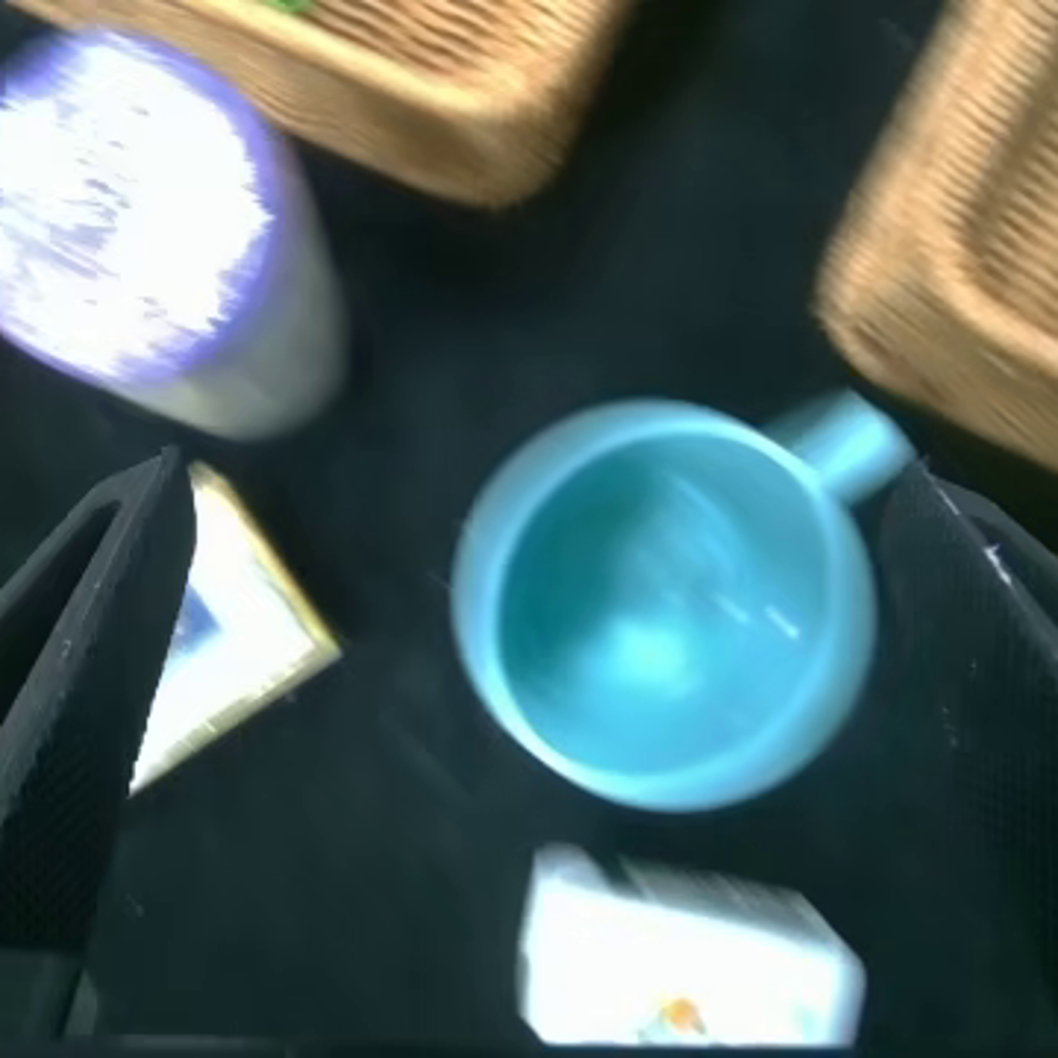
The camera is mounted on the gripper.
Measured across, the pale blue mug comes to 8.7 cm.
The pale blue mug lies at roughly 22.2 cm from the camera.
